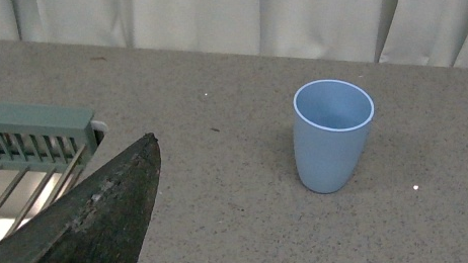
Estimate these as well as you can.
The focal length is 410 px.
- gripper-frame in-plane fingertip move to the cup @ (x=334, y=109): Right: 41 millimetres / down: 185 millimetres.
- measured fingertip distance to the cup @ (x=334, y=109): 340 millimetres.
